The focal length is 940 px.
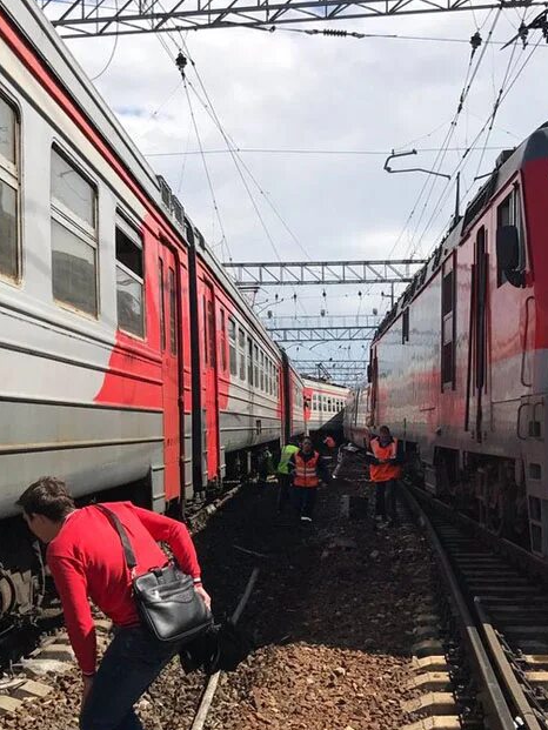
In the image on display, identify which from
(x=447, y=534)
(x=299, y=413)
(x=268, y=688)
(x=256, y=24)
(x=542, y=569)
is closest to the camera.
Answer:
(x=268, y=688)

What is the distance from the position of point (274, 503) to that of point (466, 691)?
12319 millimetres

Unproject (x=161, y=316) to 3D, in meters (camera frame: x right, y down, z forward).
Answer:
(-1.00, -0.42, 8.50)

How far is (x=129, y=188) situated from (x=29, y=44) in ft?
8.00

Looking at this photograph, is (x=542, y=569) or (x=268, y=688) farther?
(x=542, y=569)

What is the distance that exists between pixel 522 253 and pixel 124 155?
118 inches

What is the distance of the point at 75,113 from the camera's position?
5.77 m

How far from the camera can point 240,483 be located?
19.0m

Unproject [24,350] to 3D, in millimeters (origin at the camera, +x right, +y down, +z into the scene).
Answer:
(-1190, -62, 4571)

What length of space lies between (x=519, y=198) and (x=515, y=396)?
1.38 metres

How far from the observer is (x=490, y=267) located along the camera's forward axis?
25.7ft

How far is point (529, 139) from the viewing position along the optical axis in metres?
6.50

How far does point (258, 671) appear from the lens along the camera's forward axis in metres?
5.83

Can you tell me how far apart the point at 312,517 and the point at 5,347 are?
10.6 meters

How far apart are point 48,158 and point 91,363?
1251mm

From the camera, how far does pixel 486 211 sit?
25.9ft

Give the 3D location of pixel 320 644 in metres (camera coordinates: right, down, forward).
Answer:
(0.32, 1.95, 6.40)

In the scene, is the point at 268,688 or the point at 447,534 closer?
the point at 268,688

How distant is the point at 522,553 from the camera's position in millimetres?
7842

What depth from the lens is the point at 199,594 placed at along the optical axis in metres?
3.67

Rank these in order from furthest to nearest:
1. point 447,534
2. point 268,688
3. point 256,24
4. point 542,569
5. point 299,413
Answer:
point 299,413
point 256,24
point 447,534
point 542,569
point 268,688

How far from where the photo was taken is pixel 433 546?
9099 mm

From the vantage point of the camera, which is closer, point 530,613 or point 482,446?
point 530,613
